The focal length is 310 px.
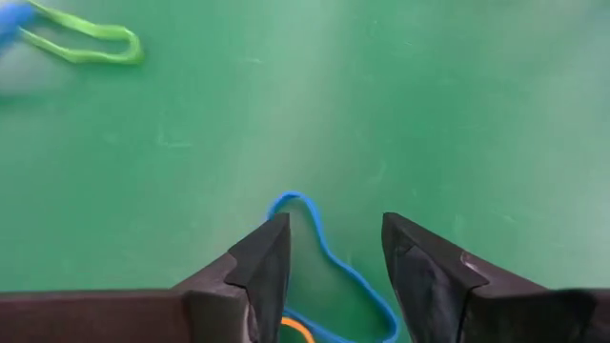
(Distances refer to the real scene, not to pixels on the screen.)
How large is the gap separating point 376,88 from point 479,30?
0.286 ft

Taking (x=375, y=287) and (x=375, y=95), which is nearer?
(x=375, y=287)

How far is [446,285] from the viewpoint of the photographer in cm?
6.5

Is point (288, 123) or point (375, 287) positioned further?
point (288, 123)

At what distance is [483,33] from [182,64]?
0.596ft

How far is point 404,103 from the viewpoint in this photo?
0.165 m

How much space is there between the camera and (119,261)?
123 millimetres

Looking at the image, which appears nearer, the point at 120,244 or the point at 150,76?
the point at 120,244

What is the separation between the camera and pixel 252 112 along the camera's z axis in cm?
15.6

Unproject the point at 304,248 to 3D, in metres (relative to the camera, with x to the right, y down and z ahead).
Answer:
(-0.001, 0.031, 0.130)

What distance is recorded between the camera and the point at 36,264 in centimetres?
12.1

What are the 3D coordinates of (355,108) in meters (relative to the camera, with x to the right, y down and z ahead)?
(0.025, -0.035, 0.161)

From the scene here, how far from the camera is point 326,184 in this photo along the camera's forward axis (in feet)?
0.468

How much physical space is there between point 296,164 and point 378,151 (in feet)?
0.134

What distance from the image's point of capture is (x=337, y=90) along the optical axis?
0.543 ft

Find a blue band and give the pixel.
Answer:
(328,262)

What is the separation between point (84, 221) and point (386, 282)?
0.129 m

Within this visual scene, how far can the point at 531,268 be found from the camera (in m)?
0.133
